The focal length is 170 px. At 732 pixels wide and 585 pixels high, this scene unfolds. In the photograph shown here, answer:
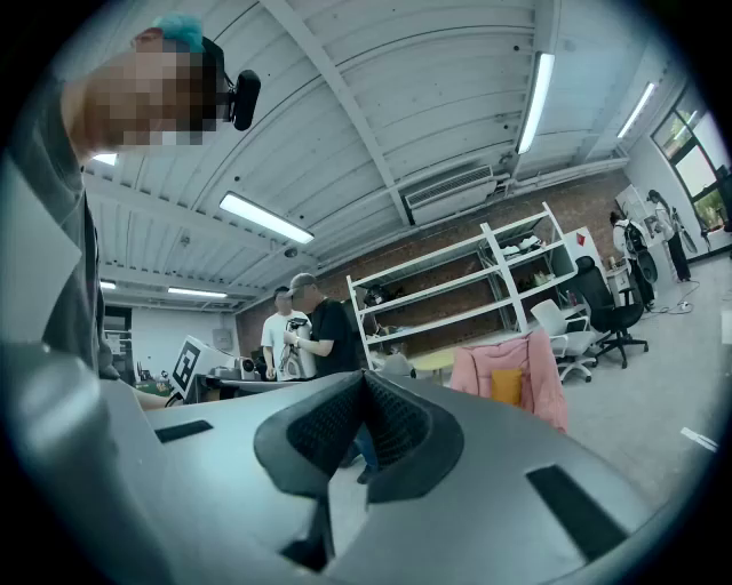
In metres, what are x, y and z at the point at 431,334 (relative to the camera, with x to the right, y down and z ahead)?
(1.017, 0.695, 2.559)

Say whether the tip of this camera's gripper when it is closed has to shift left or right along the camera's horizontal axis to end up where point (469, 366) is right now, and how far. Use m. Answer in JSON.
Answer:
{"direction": "right", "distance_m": 0.699}

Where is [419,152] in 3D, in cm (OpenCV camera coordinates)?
(61.1, -159.4, 165.3)

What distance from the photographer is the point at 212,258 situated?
7.953 feet

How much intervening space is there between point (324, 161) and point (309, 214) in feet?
2.80

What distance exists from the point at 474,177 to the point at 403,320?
7.724ft

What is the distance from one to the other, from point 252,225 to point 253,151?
1.14 meters

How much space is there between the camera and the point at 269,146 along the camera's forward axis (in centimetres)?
118.2

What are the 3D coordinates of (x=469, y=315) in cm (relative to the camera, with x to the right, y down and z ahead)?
(121.5, 31.0, 185.6)

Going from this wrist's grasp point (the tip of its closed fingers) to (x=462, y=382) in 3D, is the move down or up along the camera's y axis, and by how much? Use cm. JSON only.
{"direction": "down", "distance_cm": 53.2}

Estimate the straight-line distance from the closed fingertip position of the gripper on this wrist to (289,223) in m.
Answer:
2.05

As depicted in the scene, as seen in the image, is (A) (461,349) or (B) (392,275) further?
(B) (392,275)

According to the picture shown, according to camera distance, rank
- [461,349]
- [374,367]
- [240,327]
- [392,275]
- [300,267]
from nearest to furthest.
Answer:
1. [461,349]
2. [374,367]
3. [392,275]
4. [300,267]
5. [240,327]

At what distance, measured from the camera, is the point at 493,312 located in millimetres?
2229

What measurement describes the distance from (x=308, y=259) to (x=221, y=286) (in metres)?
2.20

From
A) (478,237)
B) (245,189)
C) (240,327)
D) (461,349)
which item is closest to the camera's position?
(461,349)

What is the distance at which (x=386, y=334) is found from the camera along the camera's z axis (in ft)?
7.39

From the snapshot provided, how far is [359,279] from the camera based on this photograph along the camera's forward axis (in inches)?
125.91

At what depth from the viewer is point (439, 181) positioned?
1.96 metres

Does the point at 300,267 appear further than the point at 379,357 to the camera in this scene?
Yes

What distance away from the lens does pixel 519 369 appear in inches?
30.76

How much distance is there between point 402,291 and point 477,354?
1425mm

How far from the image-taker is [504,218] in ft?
7.49

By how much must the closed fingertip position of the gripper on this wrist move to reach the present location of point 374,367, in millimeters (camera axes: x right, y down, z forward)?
(118, 1010, 2141)

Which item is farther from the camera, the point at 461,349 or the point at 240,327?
the point at 240,327

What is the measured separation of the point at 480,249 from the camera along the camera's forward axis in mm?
2349

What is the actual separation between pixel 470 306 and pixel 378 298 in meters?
1.43
